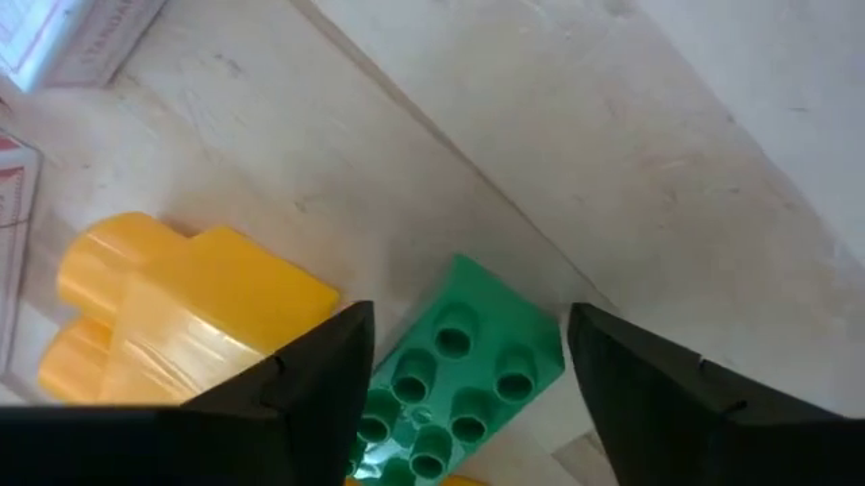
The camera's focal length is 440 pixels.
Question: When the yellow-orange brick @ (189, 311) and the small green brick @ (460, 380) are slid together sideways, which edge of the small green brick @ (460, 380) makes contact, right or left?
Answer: left

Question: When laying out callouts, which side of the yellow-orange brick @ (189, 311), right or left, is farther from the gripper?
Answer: left

